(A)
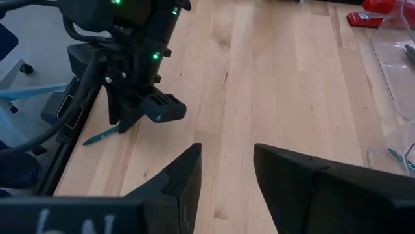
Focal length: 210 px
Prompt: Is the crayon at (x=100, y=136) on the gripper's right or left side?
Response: left

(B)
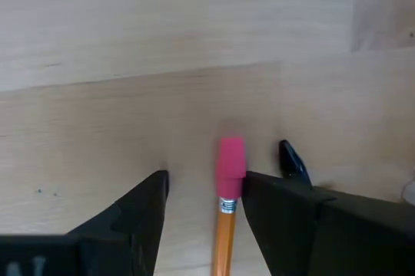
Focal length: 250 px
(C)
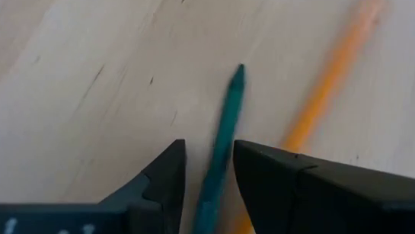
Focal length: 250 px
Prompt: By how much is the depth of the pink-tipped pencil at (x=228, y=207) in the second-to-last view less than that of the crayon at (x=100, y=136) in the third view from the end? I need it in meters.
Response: 0.24 m

